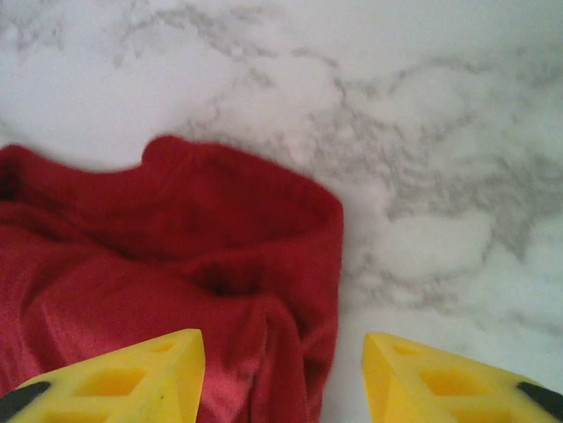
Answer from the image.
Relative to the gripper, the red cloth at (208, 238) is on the left.
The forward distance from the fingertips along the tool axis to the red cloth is 6.4 centimetres.
